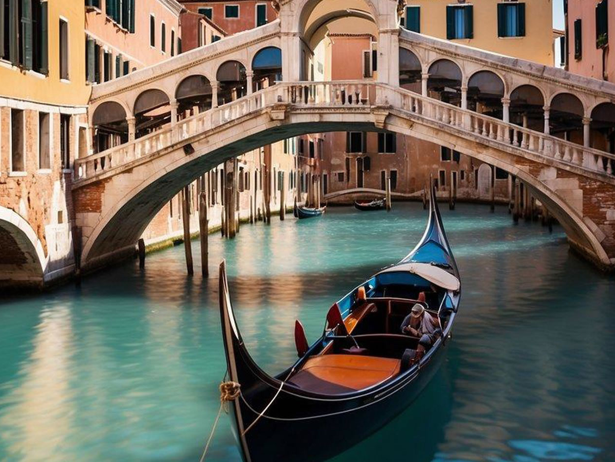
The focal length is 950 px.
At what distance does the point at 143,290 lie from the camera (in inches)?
517

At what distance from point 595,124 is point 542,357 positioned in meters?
7.73

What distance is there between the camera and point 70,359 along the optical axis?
8878 mm

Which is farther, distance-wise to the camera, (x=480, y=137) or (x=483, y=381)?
(x=480, y=137)

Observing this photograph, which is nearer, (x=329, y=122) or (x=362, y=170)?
(x=329, y=122)

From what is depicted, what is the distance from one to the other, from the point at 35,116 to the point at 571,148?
750 centimetres

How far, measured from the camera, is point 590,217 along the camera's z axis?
13.6 metres

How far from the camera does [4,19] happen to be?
11233 millimetres

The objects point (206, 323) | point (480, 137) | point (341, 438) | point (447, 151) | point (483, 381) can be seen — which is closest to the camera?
point (341, 438)

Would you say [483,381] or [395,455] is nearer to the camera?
[395,455]

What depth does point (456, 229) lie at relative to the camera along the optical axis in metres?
23.9

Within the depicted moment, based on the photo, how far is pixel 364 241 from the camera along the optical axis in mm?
21085

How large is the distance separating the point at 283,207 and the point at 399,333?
20598mm

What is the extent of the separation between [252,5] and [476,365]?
22.0m

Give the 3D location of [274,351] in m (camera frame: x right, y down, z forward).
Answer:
(-0.31, 1.15, 9.13)

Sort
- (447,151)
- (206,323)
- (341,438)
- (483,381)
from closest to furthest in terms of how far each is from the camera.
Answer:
(341,438) → (483,381) → (206,323) → (447,151)

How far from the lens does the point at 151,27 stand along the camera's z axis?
1926cm

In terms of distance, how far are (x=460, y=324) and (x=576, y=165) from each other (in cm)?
441

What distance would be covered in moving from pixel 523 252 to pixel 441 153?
59.0 feet

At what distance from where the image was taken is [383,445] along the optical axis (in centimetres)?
624

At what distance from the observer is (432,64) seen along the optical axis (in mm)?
15423

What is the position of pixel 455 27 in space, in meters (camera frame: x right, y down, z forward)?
(4.70, -6.46, 30.20)

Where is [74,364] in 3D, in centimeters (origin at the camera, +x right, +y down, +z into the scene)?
(-210, 121, 865)
